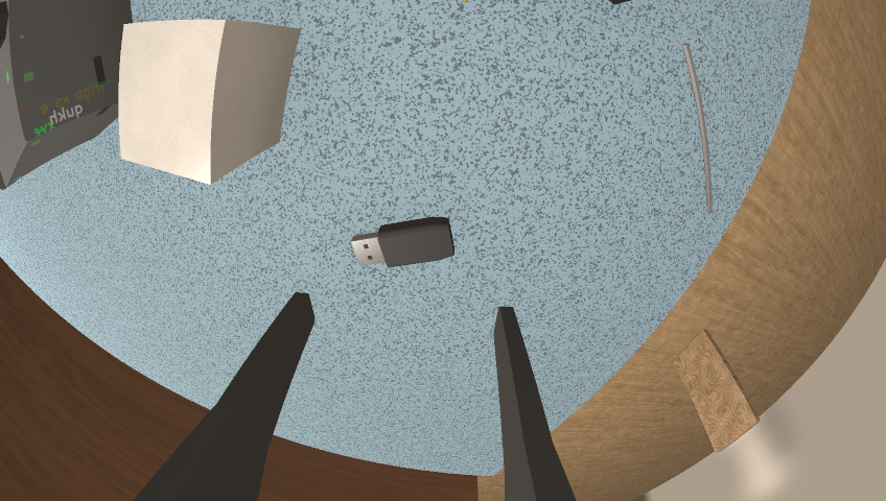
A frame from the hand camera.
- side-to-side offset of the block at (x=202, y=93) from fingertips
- Should be 4cm to the left.
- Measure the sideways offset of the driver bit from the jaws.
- Something like 12cm to the right.
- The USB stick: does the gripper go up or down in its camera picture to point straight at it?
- Up, in the camera frame.
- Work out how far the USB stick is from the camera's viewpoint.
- Somewhere near 12cm.
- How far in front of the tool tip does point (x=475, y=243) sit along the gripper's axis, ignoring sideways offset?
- Point (x=475, y=243): 3cm.
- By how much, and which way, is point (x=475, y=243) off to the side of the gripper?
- Roughly 3cm to the right for point (x=475, y=243).
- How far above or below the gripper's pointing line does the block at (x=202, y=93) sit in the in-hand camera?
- That's 8cm up, gripper frame.
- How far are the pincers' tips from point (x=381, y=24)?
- 10cm, roughly.
